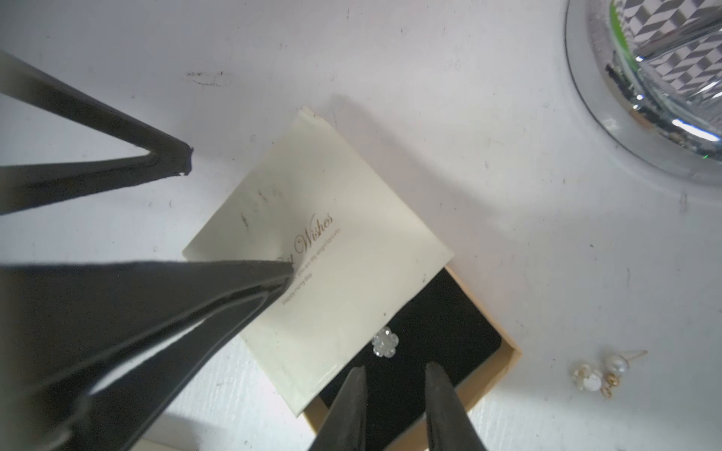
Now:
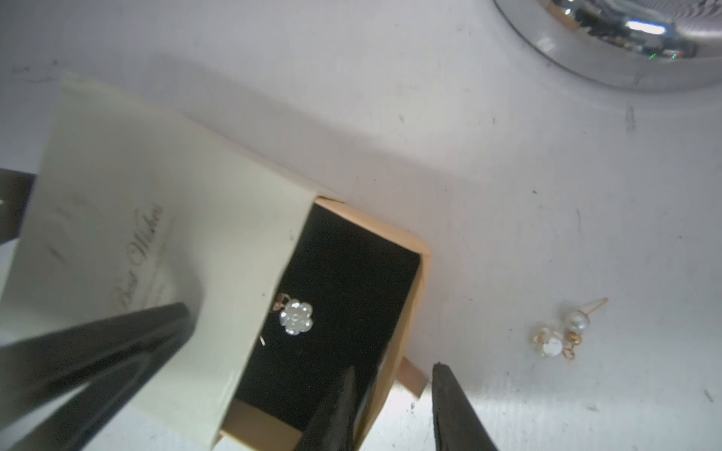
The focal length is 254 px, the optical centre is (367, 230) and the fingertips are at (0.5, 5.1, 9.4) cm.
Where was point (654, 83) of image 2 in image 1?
[707, 178]
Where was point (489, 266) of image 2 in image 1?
[542, 300]
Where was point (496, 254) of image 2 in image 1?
[550, 291]
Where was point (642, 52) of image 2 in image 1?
[696, 151]
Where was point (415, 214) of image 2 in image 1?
[485, 244]
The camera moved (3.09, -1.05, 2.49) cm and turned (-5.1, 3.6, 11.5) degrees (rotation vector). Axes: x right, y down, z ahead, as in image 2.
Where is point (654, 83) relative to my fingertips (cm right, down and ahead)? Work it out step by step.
In image 1: (707, 178)
Lens distortion: small, but non-square pixels can throw off triangulation
Estimated depth ≈ 9.1 cm
Right of the camera ≈ 10.3 cm
Down from the camera ≈ -5.0 cm
Offset = (right, down, depth) − fingertips = (10.3, -5.0, 9.1) − (0.5, 5.1, 9.4) = (9.8, -10.1, -0.3) cm
Between the fingers? no
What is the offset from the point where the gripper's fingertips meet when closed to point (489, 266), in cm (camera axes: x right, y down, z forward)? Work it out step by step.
In image 1: (542, 300)
Lens distortion: small
Without the rotation = (542, 300) rotated by (5.1, -3.6, -11.5) degrees = (525, 242)
Disparity in x = 525 − 489 = 36 px
Pixels from centre = 525 − 367 = 158 px
Depth = (focal length × move right − pixels from centre × move ahead) / disparity = (254 × 3.09 − 158 × 2.49) / 36 = (784.86 − 393.42) / 36 = 391.44 / 36 = 10.9 cm
Right of the camera = (x − centre x) × depth / focal length = (489 − 367) × 10.9 / 254 = 5.2 cm
Down from the camera = (y − centre y) × depth / focal length = (266 − 230) × 10.9 / 254 = 1.5 cm
Offset = (right, down, depth) − fingertips = (5.2, 1.5, 10.9) − (0.5, 5.1, 9.4) = (4.7, -3.6, 1.5) cm
Between the fingers? no
